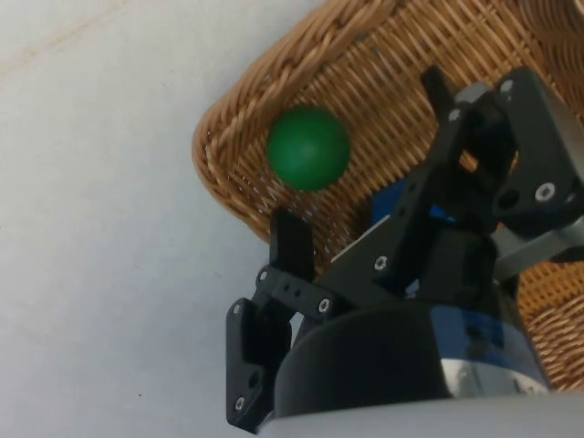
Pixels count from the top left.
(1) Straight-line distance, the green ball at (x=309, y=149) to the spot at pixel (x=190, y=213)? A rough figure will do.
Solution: Estimated: 119 mm.
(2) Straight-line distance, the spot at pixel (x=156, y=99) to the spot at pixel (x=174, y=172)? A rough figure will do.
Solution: Estimated: 49 mm.
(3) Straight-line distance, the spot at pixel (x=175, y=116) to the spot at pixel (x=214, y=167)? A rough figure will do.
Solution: Estimated: 68 mm.
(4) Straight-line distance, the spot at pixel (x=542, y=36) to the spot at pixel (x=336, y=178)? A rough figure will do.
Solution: Estimated: 118 mm.
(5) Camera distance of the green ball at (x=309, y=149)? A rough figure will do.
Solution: The camera is 278 mm from the green ball at (x=309, y=149).
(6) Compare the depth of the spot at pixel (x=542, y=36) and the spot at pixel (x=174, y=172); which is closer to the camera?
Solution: The spot at pixel (x=542, y=36) is nearer the lens.
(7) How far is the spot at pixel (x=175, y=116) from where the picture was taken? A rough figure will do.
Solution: Depth: 321 mm.
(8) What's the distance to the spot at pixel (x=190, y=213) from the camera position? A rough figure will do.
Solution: About 365 mm.
